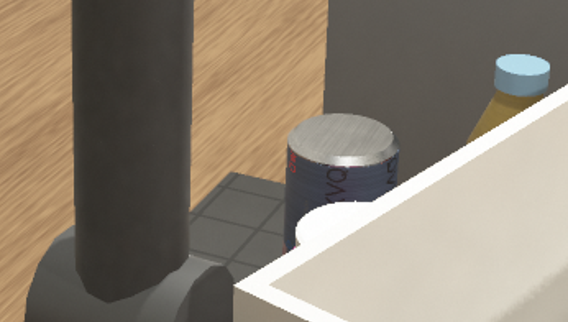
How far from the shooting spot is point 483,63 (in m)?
1.240

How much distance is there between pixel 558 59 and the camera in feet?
3.980

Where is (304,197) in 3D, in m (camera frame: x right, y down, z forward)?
(0.012, 0.021, 0.881)

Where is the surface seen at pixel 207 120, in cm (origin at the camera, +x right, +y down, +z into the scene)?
(-14.1, -7.4, 277.6)

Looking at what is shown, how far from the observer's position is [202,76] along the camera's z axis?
295.5 cm

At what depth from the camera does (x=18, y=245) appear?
7.701 feet

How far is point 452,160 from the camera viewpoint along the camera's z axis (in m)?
0.759

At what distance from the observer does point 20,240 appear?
2.361 meters

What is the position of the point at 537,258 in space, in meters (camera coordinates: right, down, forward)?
(0.143, 0.055, 0.863)

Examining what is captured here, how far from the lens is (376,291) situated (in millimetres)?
725

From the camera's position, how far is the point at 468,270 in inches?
31.39

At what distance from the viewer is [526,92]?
0.852 m
